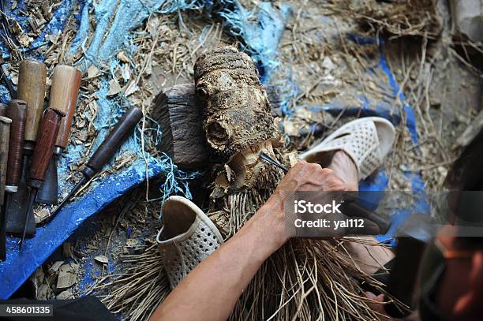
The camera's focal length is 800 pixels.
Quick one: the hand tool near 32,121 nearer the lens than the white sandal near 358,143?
yes
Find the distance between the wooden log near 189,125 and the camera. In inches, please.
55.2 in
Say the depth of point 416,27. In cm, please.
169.4 cm
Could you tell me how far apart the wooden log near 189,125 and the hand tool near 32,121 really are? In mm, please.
271 mm
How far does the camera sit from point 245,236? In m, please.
1.213 m
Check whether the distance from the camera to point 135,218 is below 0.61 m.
no
